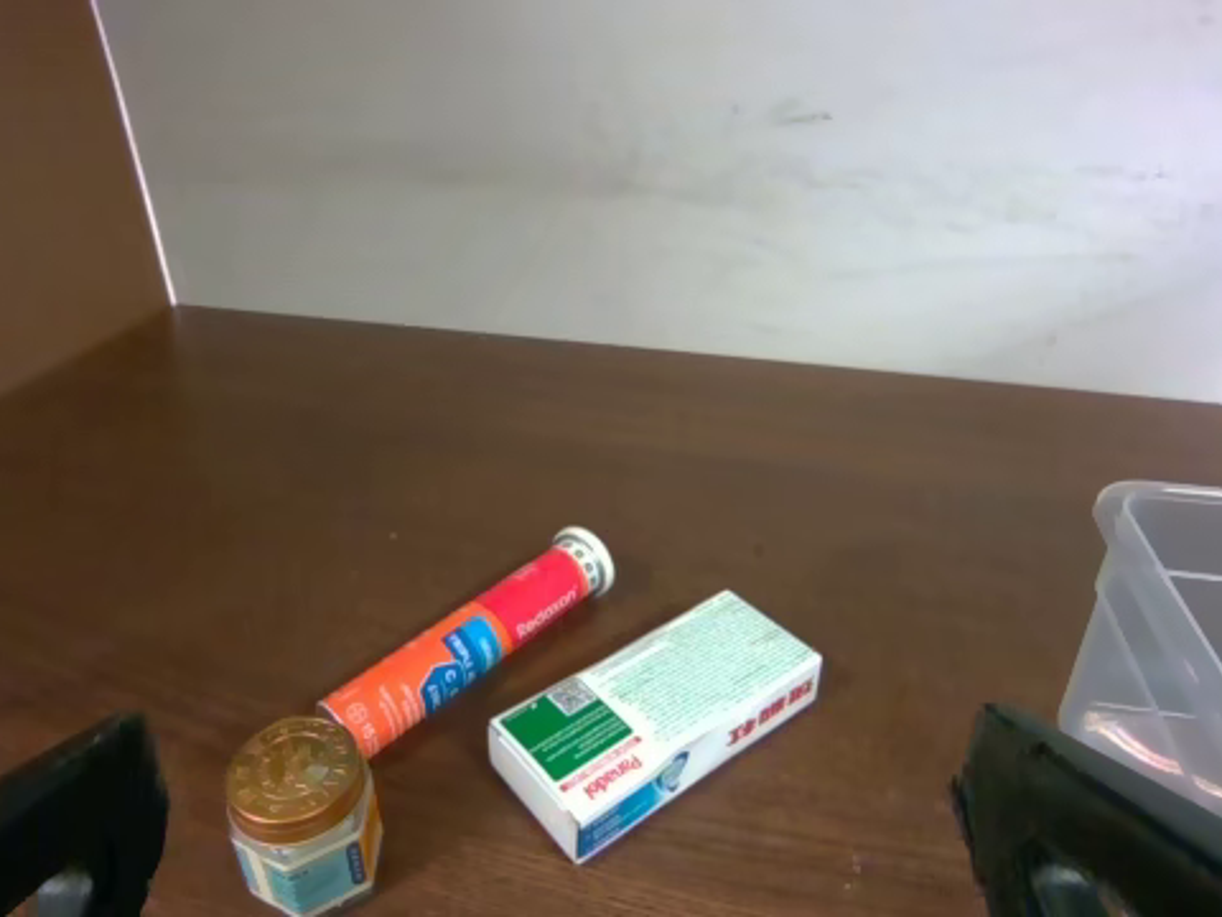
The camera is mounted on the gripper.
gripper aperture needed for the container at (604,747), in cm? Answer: 5.2
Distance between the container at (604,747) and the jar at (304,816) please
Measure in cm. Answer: 9.7
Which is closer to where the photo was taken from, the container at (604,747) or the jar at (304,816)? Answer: jar
